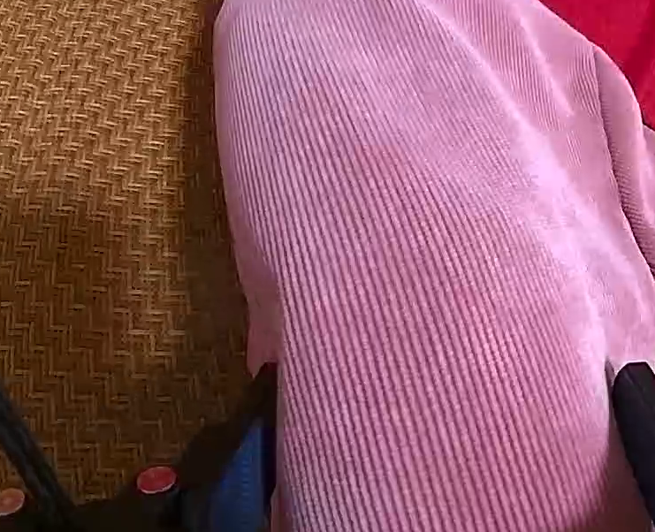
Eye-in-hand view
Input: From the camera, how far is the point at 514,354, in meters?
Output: 0.096
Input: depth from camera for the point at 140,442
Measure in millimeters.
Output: 143
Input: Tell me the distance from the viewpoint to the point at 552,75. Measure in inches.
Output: 6.4
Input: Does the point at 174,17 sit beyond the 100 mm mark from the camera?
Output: yes
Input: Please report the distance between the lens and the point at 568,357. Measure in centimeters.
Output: 9.7
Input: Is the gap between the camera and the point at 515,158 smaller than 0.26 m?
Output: yes
